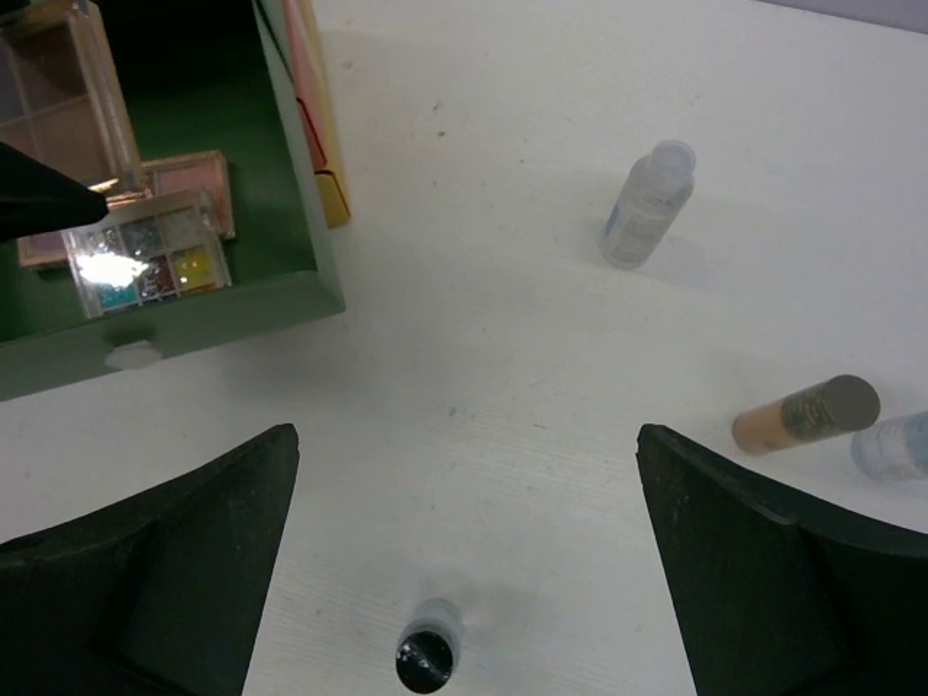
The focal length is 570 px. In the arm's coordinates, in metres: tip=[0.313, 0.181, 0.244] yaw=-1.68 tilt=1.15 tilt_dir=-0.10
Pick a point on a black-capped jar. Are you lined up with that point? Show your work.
Black-capped jar: at (425, 657)
Where the gripper would land if lowered vertically: (475, 500)
Error right in the image ≈ -0.025 m
Error up in the image ≈ -0.081 m
Image right, in the arm's axes = (cos(yaw), sin(yaw)) = (cos(-1.68), sin(-1.68)) = (-0.109, -0.994)
Image up, in the arm's axes = (-sin(yaw), cos(yaw)) = (0.994, -0.109)
Move = error right * image right + error up * image up = -0.025 * (-0.109, -0.994) + (-0.081) * (0.994, -0.109) = (-0.078, 0.034) m
Target = tip + move = (0.313, 0.181) + (-0.078, 0.034) = (0.235, 0.215) m
Length of the move = sqrt((-0.078)^2 + 0.034^2) = 0.085 m
Lined up (within 0.02 m)? 0.085 >= 0.02, so no
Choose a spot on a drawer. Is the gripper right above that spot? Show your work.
Drawer: at (174, 326)
Where the gripper would land if lowered vertically: (475, 500)
Error right in the image ≈ -0.126 m
Error up in the image ≈ 0.062 m
Image right, in the arm's axes = (cos(yaw), sin(yaw)) = (cos(-1.68), sin(-1.68)) = (-0.109, -0.994)
Image up, in the arm's axes = (-sin(yaw), cos(yaw)) = (0.994, -0.109)
Move = error right * image right + error up * image up = -0.126 * (-0.109, -0.994) + 0.062 * (0.994, -0.109) = (0.075, 0.118) m
Target = tip + move = (0.313, 0.181) + (0.075, 0.118) = (0.388, 0.299) m
Length of the move = sqrt(0.075^2 + 0.118^2) = 0.140 m
Lined up (within 0.02 m)? 0.140 >= 0.02, so no
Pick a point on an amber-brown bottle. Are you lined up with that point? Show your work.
Amber-brown bottle: at (805, 415)
Where the gripper would land if lowered vertically: (475, 500)
Error right in the image ≈ 0.183 m
Error up in the image ≈ 0.037 m
Image right, in the arm's axes = (cos(yaw), sin(yaw)) = (cos(-1.68), sin(-1.68)) = (-0.109, -0.994)
Image up, in the arm's axes = (-sin(yaw), cos(yaw)) = (0.994, -0.109)
Move = error right * image right + error up * image up = 0.183 * (-0.109, -0.994) + 0.037 * (0.994, -0.109) = (0.017, -0.186) m
Target = tip + move = (0.313, 0.181) + (0.017, -0.186) = (0.330, -0.005) m
Length of the move = sqrt(0.017^2 + (-0.186)^2) = 0.187 m
Lined up (within 0.02 m)? 0.187 >= 0.02, so no
